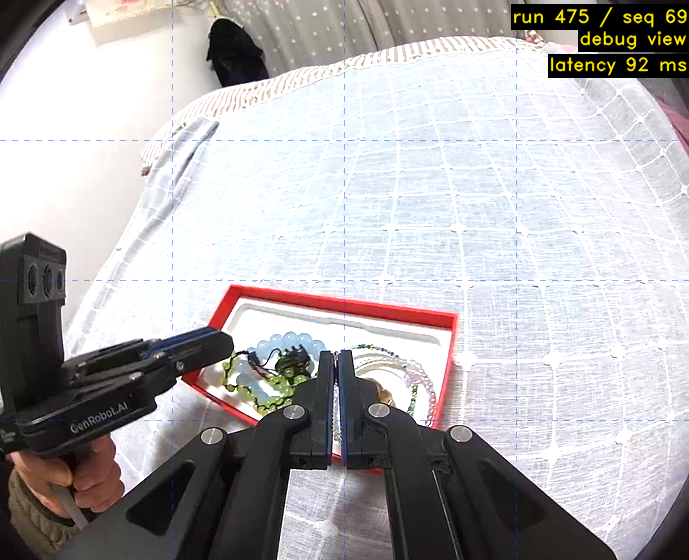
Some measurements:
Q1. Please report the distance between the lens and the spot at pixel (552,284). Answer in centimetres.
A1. 17.0

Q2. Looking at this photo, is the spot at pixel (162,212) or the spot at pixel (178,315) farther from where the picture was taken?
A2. spot at pixel (162,212)

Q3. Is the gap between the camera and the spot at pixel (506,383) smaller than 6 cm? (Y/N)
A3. N

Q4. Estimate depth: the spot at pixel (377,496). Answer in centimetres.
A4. 13.2

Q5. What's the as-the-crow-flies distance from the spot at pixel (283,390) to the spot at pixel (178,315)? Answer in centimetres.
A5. 24.5

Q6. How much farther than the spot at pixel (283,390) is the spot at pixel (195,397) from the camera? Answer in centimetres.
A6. 7.2

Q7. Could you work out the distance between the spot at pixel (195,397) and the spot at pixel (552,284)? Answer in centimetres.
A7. 34.8

